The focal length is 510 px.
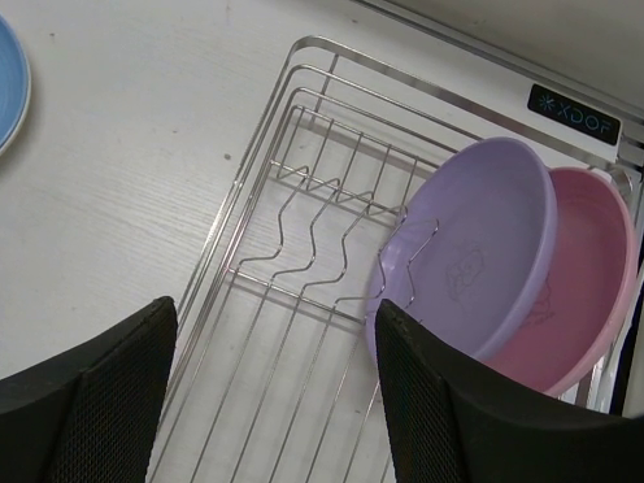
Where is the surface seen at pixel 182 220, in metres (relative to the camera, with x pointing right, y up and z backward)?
(-0.129, 0.020, -0.465)

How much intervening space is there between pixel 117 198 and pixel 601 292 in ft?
1.290

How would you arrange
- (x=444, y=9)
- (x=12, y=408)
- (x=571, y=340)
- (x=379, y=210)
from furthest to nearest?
(x=444, y=9)
(x=379, y=210)
(x=571, y=340)
(x=12, y=408)

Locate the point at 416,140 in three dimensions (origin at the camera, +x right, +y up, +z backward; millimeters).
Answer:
(95, 102, -523)

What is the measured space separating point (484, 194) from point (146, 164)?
11.84 inches

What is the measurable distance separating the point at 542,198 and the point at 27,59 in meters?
0.464

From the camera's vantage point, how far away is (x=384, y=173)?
510 mm

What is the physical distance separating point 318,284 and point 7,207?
0.947 ft

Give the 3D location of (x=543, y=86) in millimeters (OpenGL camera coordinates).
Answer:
(243, 171, -573)

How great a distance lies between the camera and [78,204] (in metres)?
0.450

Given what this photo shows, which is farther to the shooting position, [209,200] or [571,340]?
[209,200]

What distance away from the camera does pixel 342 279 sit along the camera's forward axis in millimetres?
478

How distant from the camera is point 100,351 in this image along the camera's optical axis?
0.098 metres

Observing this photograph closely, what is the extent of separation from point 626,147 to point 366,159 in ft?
1.027

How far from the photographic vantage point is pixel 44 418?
0.069m

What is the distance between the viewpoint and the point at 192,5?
51.3 cm

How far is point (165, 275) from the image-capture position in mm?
451

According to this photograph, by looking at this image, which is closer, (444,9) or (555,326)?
(555,326)

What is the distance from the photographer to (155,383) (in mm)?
124

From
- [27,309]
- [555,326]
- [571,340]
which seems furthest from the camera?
[27,309]

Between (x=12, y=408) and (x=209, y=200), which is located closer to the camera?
(x=12, y=408)

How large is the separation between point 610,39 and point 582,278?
0.311 metres

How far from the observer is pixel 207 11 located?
0.515 meters
